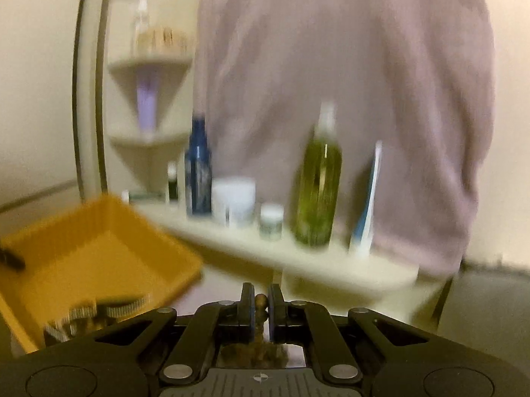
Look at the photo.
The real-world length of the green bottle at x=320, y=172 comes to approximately 18.7 centimetres.
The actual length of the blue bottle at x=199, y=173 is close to 15.3 centimetres.
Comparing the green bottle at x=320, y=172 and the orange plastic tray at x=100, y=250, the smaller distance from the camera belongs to the green bottle.
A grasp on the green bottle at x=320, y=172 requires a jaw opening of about 4.9 centimetres.
